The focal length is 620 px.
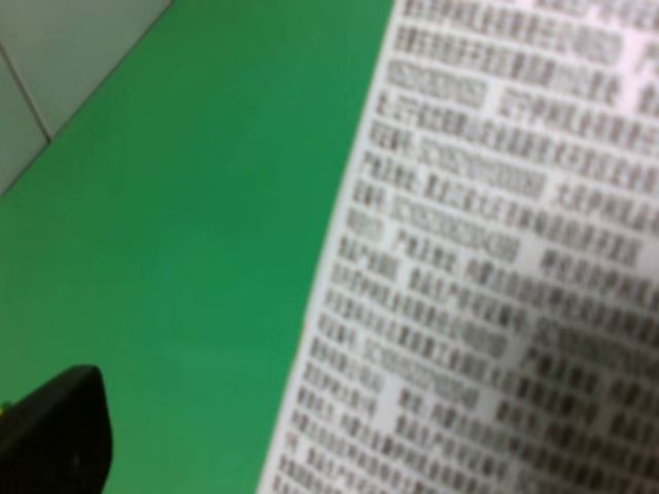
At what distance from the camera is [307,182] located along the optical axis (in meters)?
0.401

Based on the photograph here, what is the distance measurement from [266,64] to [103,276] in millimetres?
184

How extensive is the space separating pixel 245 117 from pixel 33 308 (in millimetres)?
179

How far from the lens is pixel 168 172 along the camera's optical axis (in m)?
0.405

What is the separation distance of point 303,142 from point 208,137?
63mm

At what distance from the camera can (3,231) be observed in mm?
386

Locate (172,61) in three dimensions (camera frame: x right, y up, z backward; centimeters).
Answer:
(-10.9, 12.7, -42.2)

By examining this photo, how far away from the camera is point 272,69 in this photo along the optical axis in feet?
1.442

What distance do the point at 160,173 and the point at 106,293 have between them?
0.287 ft

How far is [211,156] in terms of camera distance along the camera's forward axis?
0.412 meters

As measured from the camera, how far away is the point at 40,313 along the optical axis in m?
0.358

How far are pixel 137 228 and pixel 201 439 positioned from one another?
0.452 ft

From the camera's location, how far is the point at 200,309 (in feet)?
1.170

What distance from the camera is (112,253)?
1.236 feet

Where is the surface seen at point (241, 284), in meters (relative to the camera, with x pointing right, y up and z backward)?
(-0.055, -0.020, -0.364)

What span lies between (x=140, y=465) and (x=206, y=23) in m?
0.285

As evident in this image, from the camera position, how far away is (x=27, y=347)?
0.347 metres

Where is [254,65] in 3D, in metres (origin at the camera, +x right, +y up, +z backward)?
(-0.056, 0.129, -0.437)
